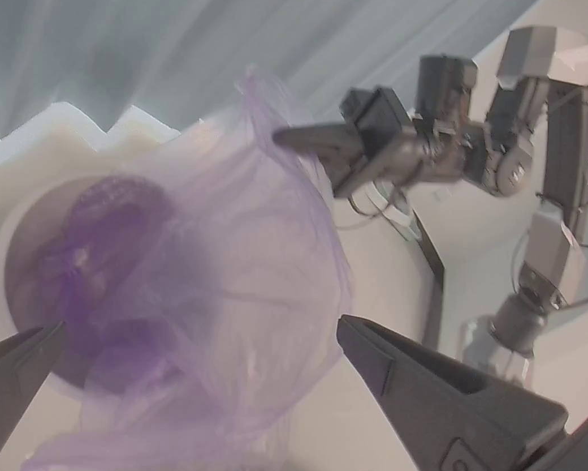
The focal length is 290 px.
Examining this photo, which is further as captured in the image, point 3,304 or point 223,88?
point 223,88

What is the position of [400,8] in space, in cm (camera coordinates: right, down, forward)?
(33.8, -58.3, 66.9)

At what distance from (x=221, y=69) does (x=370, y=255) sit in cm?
97.3

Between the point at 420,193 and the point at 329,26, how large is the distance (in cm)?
150.6

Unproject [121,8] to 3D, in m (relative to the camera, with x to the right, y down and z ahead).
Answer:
(-0.221, -0.316, 0.278)

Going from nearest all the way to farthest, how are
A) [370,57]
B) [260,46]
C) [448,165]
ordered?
[448,165] → [260,46] → [370,57]

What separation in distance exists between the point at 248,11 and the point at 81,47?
302 mm

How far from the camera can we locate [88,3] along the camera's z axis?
0.240m

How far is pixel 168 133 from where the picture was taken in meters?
0.604

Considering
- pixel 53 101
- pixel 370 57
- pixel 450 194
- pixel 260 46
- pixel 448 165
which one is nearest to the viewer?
pixel 448 165

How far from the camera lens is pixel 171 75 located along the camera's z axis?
483 mm

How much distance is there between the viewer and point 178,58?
0.460 metres

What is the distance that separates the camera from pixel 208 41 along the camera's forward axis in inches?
17.84

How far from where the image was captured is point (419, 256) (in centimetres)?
190.6

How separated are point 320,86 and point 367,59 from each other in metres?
0.179

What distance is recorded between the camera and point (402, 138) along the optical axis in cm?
23.4

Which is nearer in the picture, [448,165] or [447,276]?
[448,165]

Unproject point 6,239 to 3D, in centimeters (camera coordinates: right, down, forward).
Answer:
(-21.6, 1.4, 15.5)

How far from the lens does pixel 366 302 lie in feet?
3.500

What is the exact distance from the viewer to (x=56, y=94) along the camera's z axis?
13.75 inches

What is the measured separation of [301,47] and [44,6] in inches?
21.84

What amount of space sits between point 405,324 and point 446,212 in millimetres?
905

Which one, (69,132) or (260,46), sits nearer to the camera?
(69,132)
